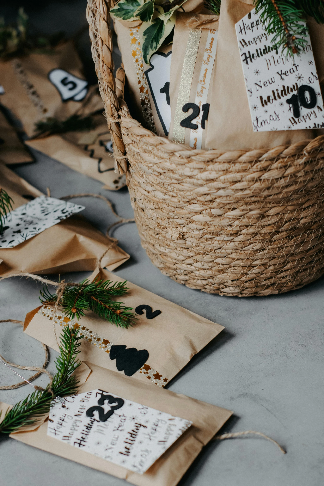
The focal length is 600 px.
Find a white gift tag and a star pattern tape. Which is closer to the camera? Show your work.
White gift tag: pixel (115, 428), depth ≈ 45.2 cm
Star pattern tape: pixel (100, 343), depth ≈ 52.5 cm
Depths: 45.2 < 52.5
Closer to the camera: white gift tag
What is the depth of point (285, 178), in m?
0.47
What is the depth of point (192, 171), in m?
0.48
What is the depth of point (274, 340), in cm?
52.3
